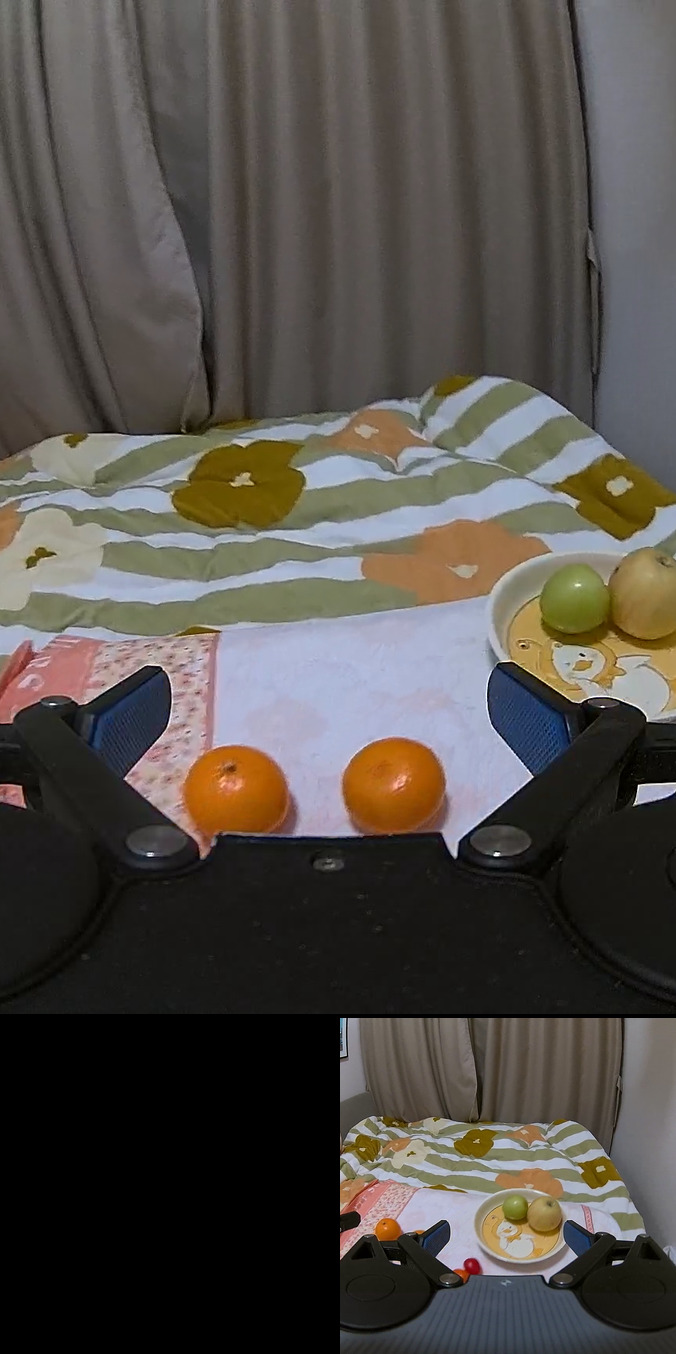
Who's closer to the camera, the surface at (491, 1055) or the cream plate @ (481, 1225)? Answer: the cream plate @ (481, 1225)
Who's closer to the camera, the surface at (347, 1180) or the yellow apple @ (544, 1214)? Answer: the yellow apple @ (544, 1214)
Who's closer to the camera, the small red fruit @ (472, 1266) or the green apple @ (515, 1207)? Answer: the small red fruit
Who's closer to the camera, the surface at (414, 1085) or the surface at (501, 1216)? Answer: the surface at (501, 1216)
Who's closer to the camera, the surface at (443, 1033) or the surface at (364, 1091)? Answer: the surface at (443, 1033)
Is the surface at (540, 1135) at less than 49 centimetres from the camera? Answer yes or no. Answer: no
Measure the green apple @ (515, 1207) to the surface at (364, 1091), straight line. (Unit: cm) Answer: about 185.3 centimetres
